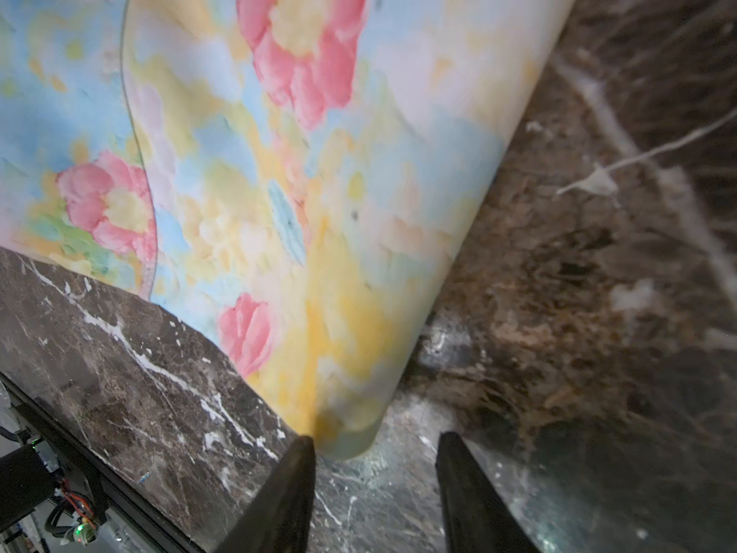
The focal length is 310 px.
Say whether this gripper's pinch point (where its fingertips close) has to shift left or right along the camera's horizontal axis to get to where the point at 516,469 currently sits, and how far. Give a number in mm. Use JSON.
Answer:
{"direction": "right", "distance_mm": 44}

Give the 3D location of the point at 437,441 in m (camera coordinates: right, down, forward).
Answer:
(0.024, 0.054, 0.108)

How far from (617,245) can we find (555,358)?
0.101 ft

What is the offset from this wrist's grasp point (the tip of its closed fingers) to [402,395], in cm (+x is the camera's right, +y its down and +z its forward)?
(1.0, -1.0, 1.6)

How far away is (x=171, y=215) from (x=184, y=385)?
0.11 meters

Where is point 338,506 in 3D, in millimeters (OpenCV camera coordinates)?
(-14, 100, 145)

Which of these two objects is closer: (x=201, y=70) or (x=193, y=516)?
(x=201, y=70)

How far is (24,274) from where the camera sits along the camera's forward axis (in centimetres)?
28.3

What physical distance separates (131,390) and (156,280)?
0.440 feet

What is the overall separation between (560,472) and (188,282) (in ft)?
0.51

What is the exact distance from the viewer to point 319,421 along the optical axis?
0.10 meters

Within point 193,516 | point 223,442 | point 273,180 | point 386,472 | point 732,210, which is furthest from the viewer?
point 193,516

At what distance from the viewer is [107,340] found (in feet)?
0.76

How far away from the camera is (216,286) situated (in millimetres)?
133

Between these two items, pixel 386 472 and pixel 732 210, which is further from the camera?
pixel 386 472

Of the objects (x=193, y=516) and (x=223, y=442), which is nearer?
(x=223, y=442)

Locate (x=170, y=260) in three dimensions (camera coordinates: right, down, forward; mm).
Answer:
(-89, -7, 142)

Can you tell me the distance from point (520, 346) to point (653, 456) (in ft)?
0.13

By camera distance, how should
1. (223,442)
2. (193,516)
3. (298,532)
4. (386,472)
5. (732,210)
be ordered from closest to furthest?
(732,210)
(298,532)
(386,472)
(223,442)
(193,516)

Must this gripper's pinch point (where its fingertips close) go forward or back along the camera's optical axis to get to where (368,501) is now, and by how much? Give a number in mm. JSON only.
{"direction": "forward", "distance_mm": 39}

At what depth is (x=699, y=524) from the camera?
7.5 centimetres

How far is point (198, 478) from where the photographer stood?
0.21 m

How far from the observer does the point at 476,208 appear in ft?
0.26

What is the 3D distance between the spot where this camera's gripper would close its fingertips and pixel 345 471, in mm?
52

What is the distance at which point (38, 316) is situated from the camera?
0.30 metres

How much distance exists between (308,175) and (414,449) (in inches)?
3.82

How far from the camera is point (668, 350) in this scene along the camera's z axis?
0.227 feet
